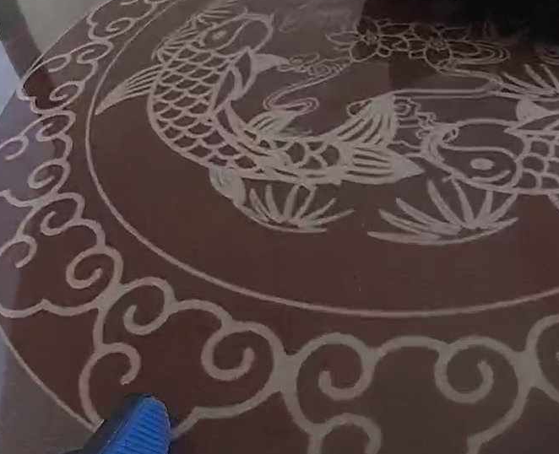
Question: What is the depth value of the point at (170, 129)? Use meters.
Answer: 0.183 meters.

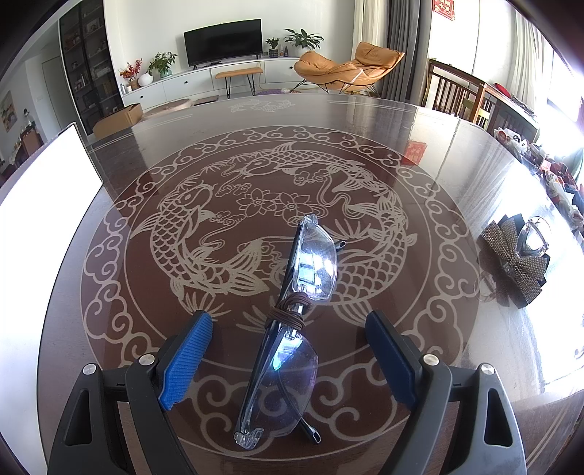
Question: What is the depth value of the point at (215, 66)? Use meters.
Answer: 1.773 meters.

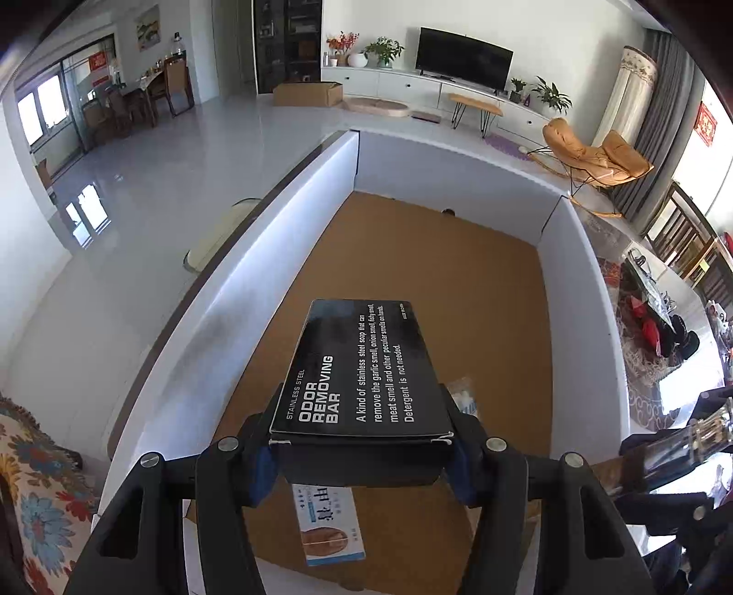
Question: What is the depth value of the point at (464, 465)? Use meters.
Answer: 0.069 meters.

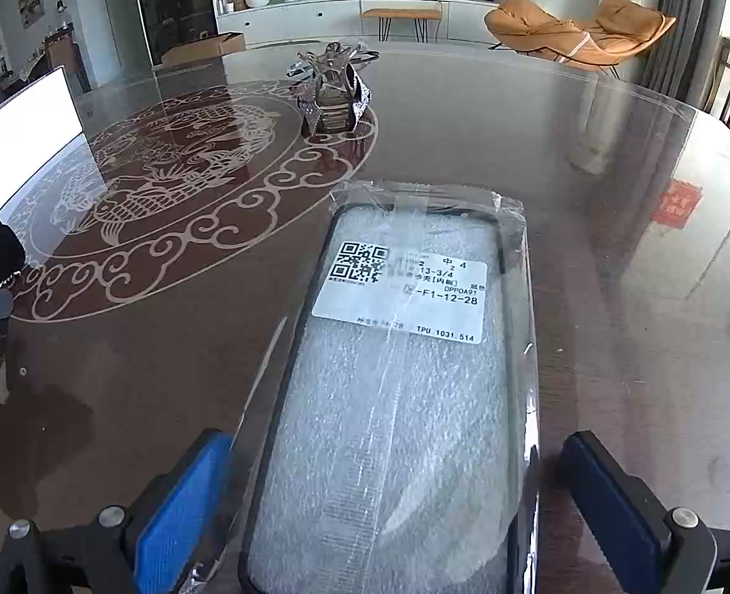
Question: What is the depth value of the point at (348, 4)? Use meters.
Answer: 2.176 meters.

